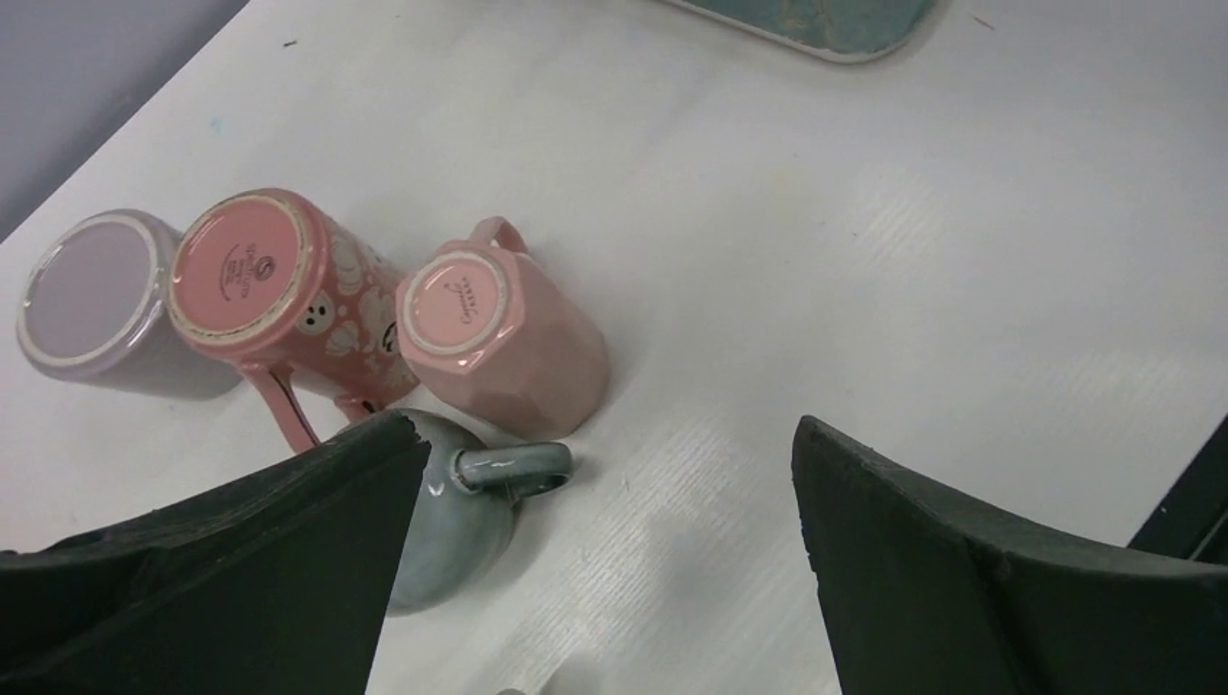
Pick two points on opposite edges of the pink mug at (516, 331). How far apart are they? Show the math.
Actual size ≈ 7.0 cm
Opposite edges: (440, 397), (562, 292)
Size in pixels = √((562 - 440)² + (397 - 292)²) = 161 px
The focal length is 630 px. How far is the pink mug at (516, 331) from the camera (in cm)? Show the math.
Distance from the camera = focal length × actual size / size in pixels = 630 × 7.0 / 161 = 27.4 cm
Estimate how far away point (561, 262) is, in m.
0.38
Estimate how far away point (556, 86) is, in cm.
42.3
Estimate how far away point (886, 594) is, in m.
0.09
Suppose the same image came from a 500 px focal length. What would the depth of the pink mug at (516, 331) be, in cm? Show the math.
Distance from the camera = focal length × actual size / size in pixels = 500 × 7.0 / 161 = 21.7 cm
